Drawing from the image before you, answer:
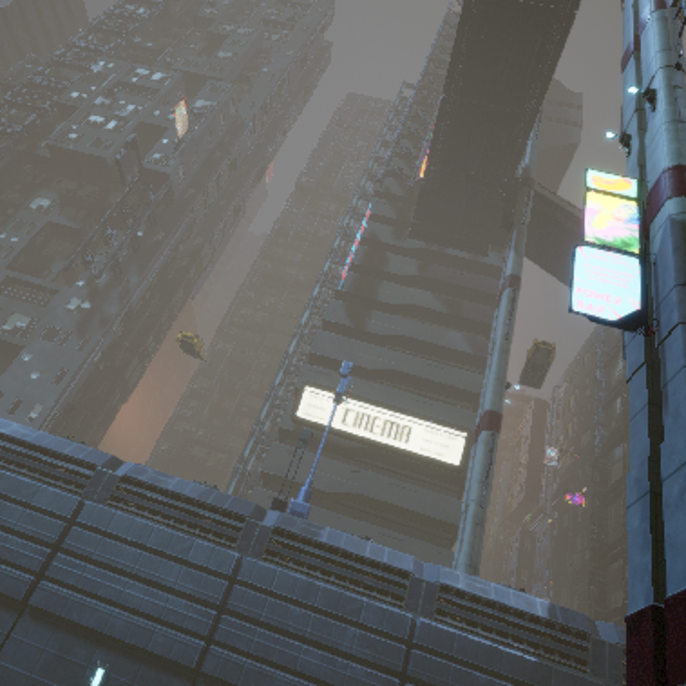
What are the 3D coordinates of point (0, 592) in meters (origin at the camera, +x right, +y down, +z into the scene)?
(-11.02, 8.00, 18.14)

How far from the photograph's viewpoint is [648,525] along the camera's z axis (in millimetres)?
9314

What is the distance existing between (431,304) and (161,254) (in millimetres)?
22349

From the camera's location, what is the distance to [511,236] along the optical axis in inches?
1418

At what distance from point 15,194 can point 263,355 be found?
3276 cm

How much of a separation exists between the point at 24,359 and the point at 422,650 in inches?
1330

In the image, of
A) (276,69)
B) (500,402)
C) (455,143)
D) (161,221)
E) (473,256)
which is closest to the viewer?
(500,402)

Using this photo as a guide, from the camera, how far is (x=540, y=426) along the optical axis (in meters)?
62.7

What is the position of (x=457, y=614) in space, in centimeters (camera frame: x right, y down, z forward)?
(371, 894, 1953)

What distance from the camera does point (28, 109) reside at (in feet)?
176

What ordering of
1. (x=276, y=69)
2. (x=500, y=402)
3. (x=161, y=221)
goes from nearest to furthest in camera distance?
1. (x=500, y=402)
2. (x=161, y=221)
3. (x=276, y=69)

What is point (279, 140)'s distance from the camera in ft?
232

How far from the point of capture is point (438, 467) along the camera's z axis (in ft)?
114

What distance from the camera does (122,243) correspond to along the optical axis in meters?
43.9

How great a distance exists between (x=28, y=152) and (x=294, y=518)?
46550mm

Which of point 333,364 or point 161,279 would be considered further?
point 161,279

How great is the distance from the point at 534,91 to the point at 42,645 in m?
35.9

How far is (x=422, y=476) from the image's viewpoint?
3583 cm

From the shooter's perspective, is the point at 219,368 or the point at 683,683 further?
the point at 219,368

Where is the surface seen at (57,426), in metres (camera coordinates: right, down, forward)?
(-20.02, 5.78, 39.44)

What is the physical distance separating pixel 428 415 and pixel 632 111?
23.1m

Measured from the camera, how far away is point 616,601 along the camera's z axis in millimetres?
37063

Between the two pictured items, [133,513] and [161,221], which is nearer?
[133,513]
